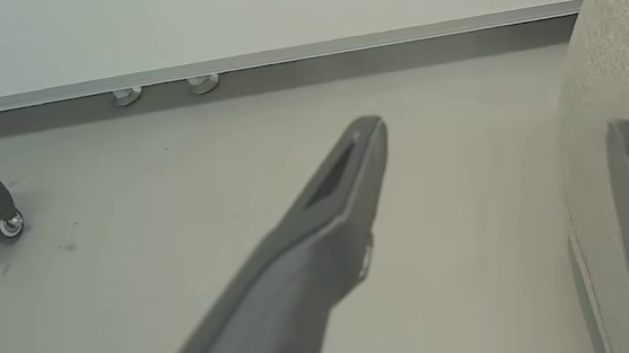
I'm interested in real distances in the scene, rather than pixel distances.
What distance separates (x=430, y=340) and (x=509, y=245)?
11.1cm

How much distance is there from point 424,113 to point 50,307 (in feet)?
1.391

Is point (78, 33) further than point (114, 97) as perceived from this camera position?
No

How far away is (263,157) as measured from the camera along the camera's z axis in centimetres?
68.5

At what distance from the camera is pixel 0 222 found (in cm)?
70.0

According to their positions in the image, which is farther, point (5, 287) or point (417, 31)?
point (5, 287)

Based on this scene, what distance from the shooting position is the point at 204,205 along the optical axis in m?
0.668

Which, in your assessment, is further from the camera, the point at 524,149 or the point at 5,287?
the point at 5,287

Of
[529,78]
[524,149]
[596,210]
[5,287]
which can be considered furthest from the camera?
[5,287]

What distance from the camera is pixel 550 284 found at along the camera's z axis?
475 mm

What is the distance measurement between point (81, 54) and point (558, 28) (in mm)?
571

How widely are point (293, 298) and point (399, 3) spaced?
0.567 m

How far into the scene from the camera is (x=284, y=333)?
7.6 centimetres

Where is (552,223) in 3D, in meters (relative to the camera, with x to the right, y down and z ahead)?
(0.224, 0.050, 0.507)

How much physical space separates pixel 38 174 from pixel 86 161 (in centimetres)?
5.8

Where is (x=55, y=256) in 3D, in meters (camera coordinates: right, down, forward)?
(-0.262, 0.079, 0.693)

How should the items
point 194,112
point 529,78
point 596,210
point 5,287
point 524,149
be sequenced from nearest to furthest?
point 596,210, point 524,149, point 529,78, point 5,287, point 194,112

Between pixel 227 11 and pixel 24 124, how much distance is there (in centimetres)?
37.4

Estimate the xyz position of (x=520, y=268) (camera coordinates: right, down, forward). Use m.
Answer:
(0.185, 0.088, 0.495)

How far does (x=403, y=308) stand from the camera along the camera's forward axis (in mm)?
517

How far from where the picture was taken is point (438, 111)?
64.0 cm

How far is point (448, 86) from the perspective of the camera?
2.156 ft

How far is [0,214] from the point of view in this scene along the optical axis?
2.301 feet
